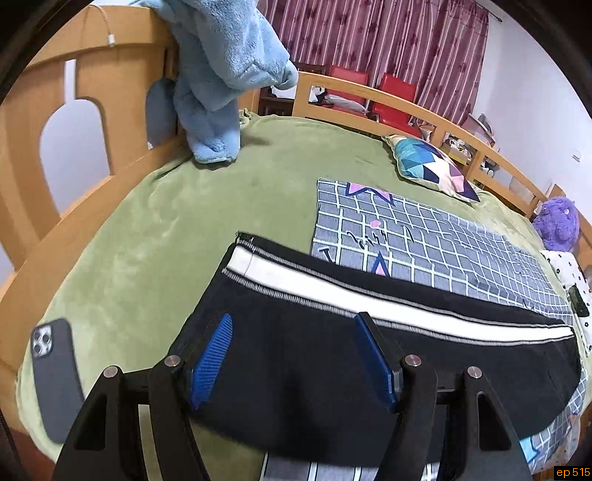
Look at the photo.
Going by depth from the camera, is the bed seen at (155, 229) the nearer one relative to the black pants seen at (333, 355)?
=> No.
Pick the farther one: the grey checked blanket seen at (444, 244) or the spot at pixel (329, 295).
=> The grey checked blanket seen at (444, 244).
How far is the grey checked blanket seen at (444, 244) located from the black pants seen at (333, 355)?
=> ~34.9 cm.
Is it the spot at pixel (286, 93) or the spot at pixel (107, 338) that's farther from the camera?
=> The spot at pixel (286, 93).
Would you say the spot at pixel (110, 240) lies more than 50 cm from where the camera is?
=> No.
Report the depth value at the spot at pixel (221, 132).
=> ~46.1 cm.
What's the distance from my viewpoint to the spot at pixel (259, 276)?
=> ~25.0 cm.
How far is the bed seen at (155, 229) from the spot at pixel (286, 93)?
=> ~167.4 cm.
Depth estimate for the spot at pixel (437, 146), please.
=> ~82.0 cm.
